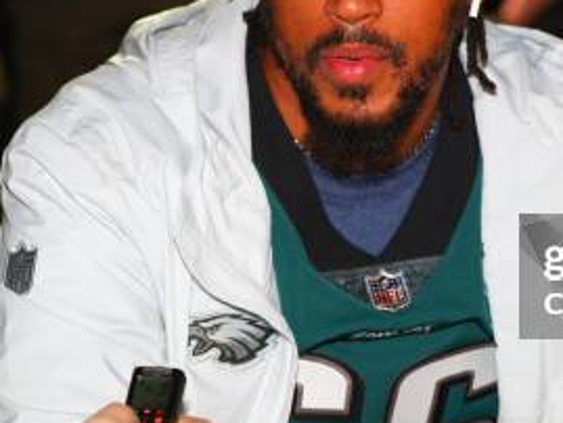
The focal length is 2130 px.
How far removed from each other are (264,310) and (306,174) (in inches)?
10.3

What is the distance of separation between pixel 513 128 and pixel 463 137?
7 cm

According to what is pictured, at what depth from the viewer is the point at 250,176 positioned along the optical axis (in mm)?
2644

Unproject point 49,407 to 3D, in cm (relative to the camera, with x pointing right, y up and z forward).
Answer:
(-25, -21, 235)

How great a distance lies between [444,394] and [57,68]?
8.55ft

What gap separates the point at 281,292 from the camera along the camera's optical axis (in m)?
2.65

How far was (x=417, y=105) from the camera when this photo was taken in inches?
109

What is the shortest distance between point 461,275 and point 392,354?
0.49ft

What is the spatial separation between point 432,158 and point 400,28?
195 millimetres

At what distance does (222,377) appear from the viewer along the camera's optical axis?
100 inches

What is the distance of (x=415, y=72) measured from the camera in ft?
8.95

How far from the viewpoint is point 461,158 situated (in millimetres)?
2793

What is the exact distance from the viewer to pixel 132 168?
254 centimetres

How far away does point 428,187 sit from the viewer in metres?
2.77

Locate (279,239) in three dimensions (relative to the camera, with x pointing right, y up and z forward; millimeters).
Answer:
(-3, -35, 2666)

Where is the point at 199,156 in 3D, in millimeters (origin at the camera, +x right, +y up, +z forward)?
(-99, 68, 2599)

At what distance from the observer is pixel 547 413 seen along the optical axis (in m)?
2.71

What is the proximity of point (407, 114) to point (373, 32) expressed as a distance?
123mm
